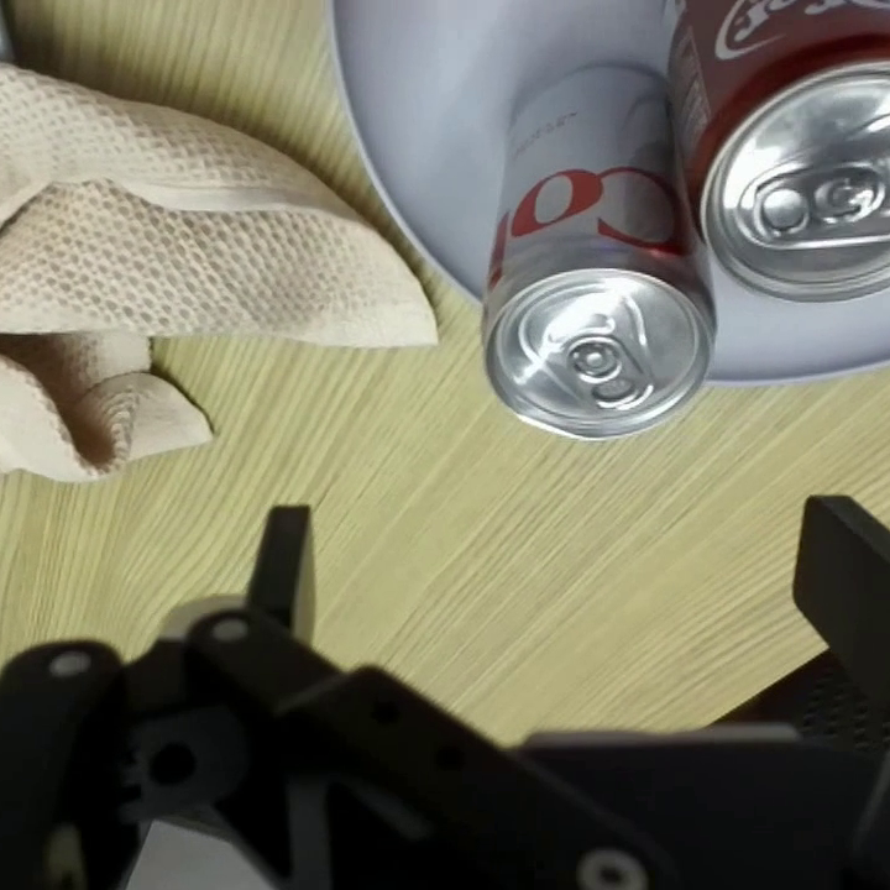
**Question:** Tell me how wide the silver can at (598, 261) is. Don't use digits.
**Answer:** Five centimetres

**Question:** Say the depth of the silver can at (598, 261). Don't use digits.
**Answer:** Twenty centimetres

